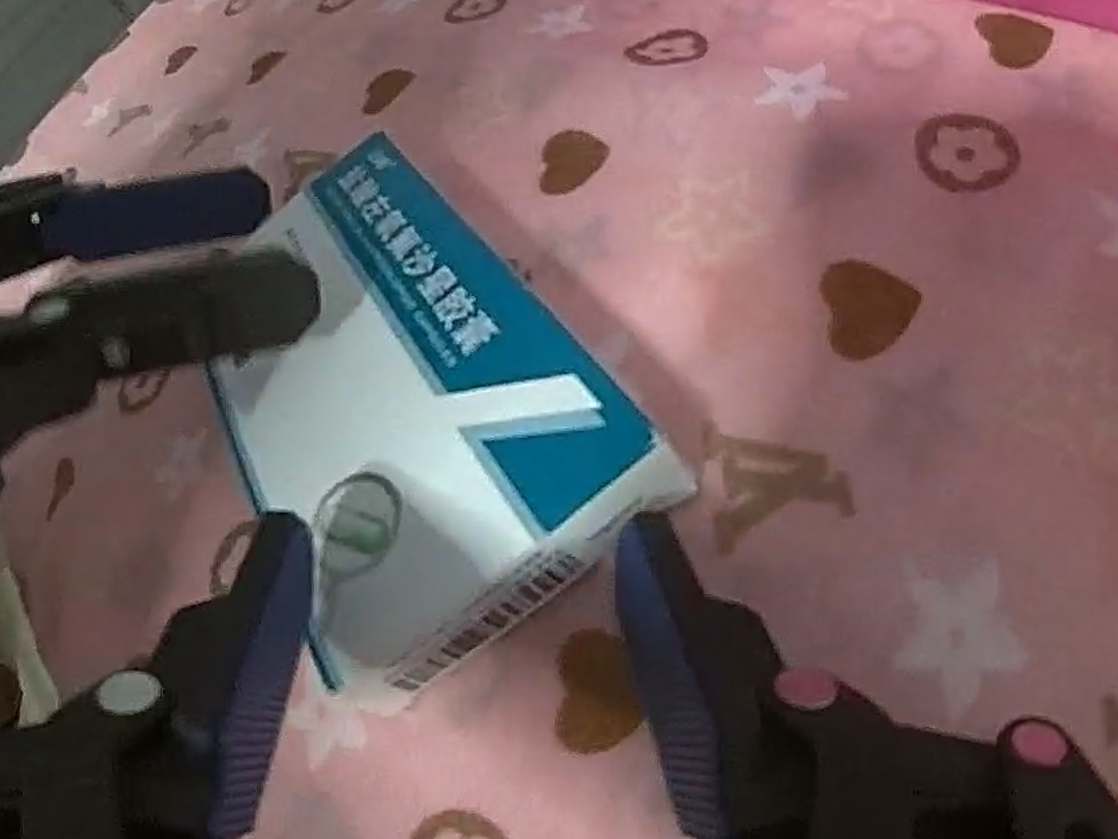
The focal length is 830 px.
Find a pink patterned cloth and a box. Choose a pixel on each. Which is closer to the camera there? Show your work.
Pink patterned cloth: at (1089, 379), depth ≈ 10.1 cm
Box: at (458, 451), depth ≈ 13.0 cm
Depths: 10.1 < 13.0
Closer to the camera: pink patterned cloth
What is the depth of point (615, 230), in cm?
16.8
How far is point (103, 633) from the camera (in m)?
0.176
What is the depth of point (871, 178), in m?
0.143
